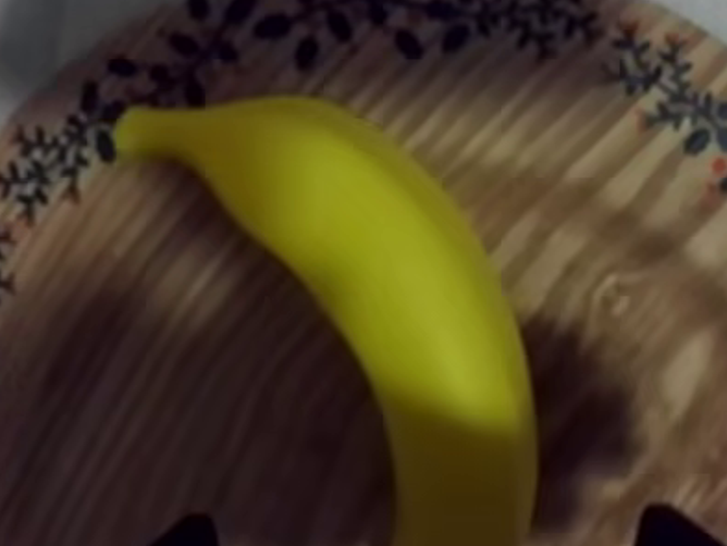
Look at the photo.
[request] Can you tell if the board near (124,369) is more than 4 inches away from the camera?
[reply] Yes.
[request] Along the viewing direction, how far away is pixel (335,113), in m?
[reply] 0.182 metres or so.
